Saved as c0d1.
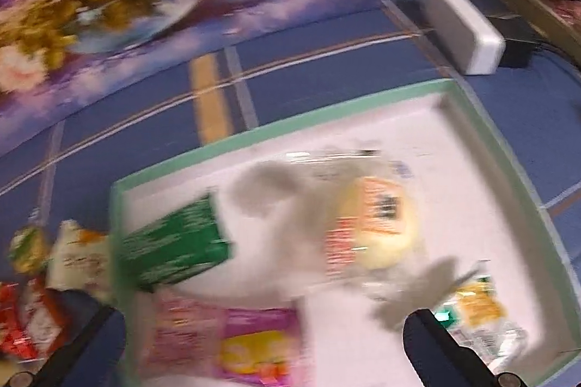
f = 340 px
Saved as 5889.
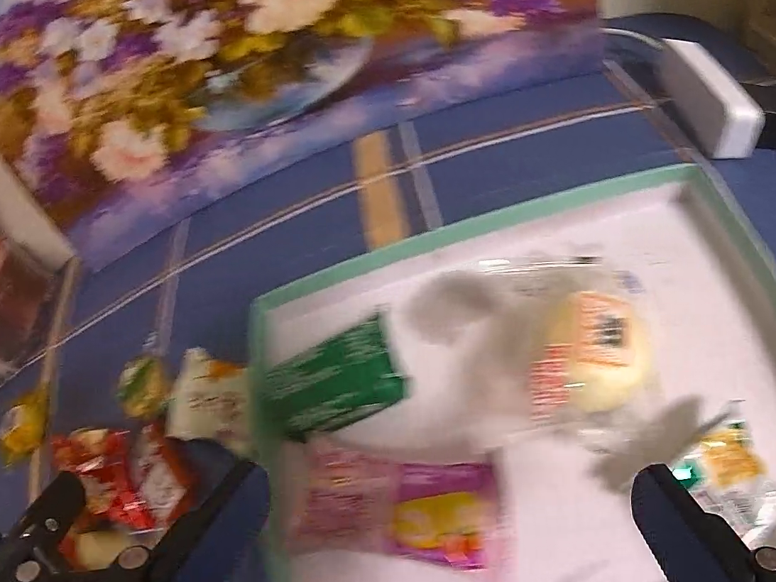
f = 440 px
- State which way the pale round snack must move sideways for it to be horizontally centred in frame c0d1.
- Left
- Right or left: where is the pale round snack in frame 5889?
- Right
